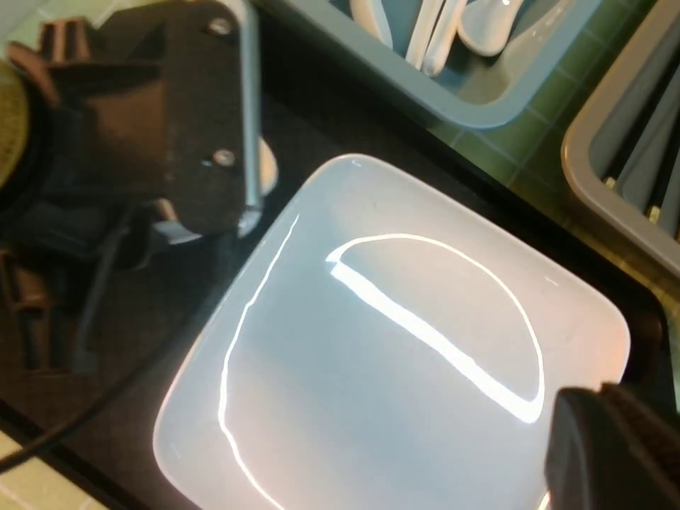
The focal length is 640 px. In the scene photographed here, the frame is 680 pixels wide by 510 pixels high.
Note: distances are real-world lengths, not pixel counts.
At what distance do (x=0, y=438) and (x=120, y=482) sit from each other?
0.073m

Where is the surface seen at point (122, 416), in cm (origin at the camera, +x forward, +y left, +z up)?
(38.7, 12.9, -9.6)

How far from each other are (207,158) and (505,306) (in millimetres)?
265

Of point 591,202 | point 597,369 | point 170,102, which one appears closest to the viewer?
point 170,102

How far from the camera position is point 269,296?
0.401 metres

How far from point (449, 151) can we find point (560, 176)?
0.081 m

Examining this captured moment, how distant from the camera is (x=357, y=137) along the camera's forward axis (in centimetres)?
43.3

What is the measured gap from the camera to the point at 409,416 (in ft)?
1.299

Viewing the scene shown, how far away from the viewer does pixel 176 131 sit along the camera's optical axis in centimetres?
20.2

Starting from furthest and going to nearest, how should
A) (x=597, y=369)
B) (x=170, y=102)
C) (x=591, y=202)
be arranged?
1. (x=597, y=369)
2. (x=591, y=202)
3. (x=170, y=102)

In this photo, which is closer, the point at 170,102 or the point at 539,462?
the point at 170,102

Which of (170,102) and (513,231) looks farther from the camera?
(513,231)

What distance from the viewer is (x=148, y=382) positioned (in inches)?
15.41

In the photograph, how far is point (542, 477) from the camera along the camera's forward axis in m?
0.392

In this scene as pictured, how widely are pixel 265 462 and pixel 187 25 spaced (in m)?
0.261

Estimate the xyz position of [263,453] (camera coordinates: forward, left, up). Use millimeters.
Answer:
(382, 46, -118)

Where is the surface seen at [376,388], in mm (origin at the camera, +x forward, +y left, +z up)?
(398, -23, -83)

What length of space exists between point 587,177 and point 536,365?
0.127 metres

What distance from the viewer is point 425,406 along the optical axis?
1.305ft

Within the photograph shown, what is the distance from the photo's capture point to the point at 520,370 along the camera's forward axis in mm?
405

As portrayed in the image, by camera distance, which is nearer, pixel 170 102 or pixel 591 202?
pixel 170 102

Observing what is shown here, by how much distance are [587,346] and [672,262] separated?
84 millimetres

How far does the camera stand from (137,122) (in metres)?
0.205
